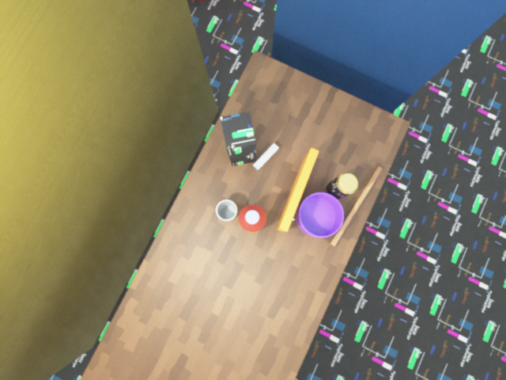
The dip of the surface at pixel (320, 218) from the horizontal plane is 0 degrees.
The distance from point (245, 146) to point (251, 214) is 6.1 inches.
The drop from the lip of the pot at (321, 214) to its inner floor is 2.7 inches.
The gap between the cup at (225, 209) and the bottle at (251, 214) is 0.4 inches.
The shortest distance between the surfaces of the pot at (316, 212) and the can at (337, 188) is 0.3 inches.
